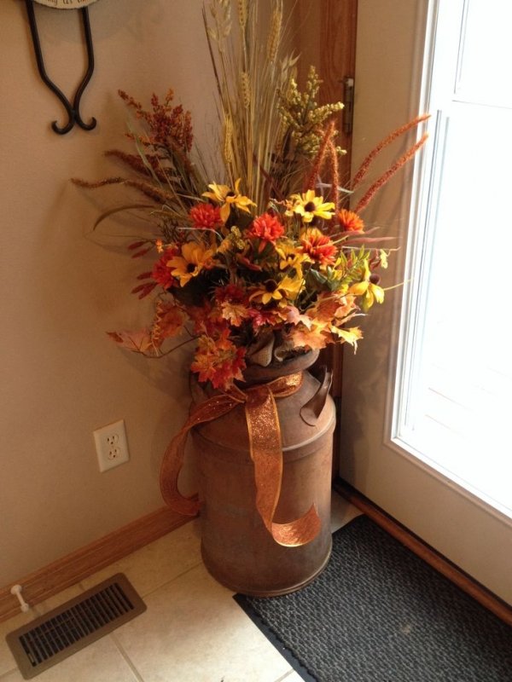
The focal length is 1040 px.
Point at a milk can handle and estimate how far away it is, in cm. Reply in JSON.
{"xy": [317, 398], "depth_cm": 213.5}
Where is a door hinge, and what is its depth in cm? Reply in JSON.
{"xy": [348, 104], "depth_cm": 213.9}
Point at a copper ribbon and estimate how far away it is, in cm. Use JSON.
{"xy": [258, 452], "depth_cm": 207.1}
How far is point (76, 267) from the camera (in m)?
2.091
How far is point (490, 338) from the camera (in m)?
2.160
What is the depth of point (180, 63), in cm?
206.4
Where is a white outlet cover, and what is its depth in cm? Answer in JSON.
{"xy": [111, 445], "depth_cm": 229.5}
